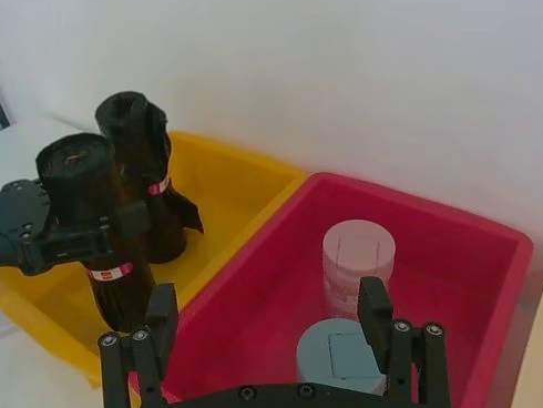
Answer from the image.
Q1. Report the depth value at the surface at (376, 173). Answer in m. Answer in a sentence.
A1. The distance between the lens and the surface at (376, 173) is 0.387 meters.

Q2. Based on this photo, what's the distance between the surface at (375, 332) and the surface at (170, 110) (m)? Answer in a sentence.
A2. A string stretched from the surface at (375, 332) to the surface at (170, 110) would measure 0.406 meters.

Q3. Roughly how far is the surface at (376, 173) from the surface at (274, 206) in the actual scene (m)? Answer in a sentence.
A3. The real-world distance between the surface at (376, 173) and the surface at (274, 206) is approximately 0.096 meters.

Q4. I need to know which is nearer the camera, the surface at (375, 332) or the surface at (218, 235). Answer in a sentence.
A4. In this photo, of the surface at (375, 332) and the surface at (218, 235), the one closer to the camera is the surface at (375, 332).

